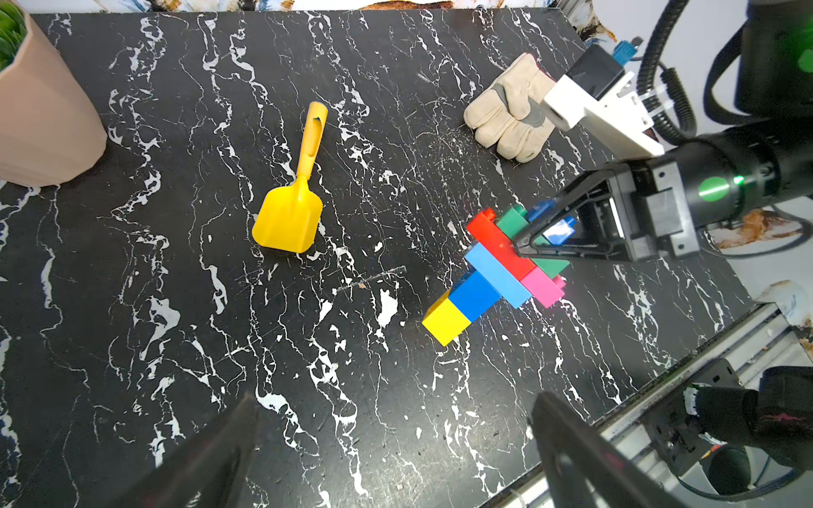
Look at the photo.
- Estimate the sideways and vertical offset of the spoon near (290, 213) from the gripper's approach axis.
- 0.125 metres left, 0.028 metres down.
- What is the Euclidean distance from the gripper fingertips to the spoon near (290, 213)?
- 0.282 metres.
